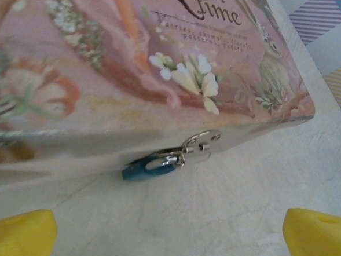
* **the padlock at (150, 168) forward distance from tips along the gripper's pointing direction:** 3.0 cm
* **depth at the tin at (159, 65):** 9.0 cm
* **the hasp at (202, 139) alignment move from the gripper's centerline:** right 1.6 cm, then up 2.2 cm
